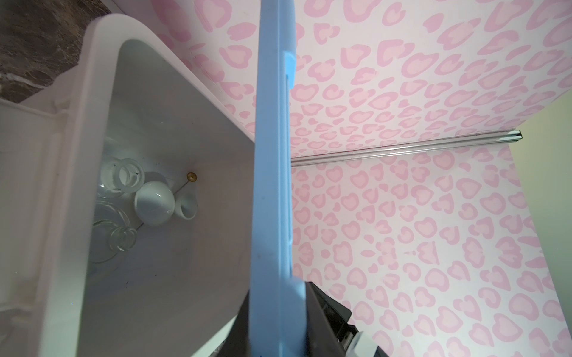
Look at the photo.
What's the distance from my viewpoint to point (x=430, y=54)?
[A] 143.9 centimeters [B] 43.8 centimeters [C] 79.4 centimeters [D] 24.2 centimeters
[B]
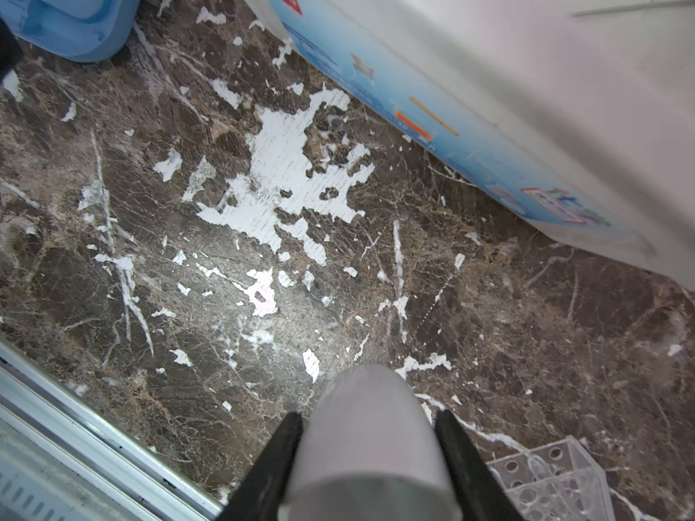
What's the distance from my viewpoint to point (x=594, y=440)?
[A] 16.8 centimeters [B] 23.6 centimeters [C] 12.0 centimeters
[B]
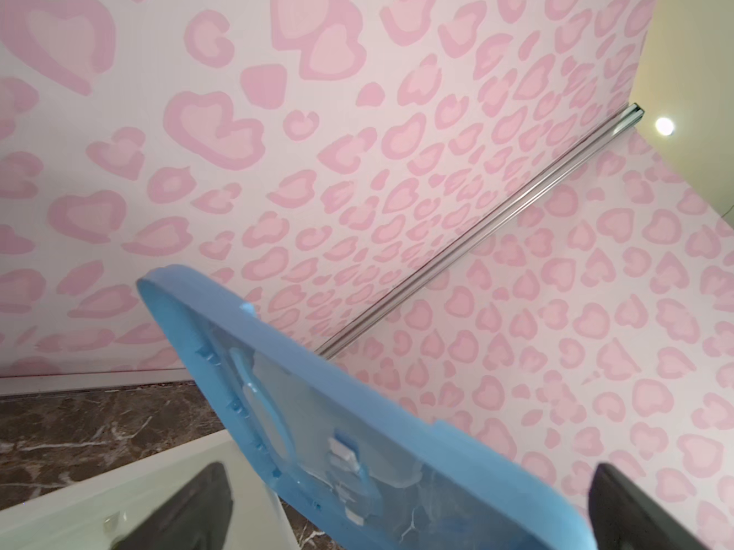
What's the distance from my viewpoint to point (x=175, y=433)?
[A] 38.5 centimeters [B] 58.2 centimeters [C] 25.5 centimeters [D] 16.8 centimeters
[B]
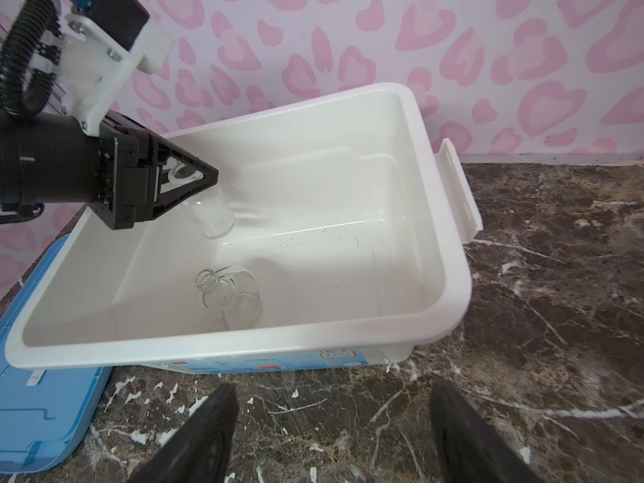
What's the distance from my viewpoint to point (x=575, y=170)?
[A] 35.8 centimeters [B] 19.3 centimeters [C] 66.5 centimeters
[A]
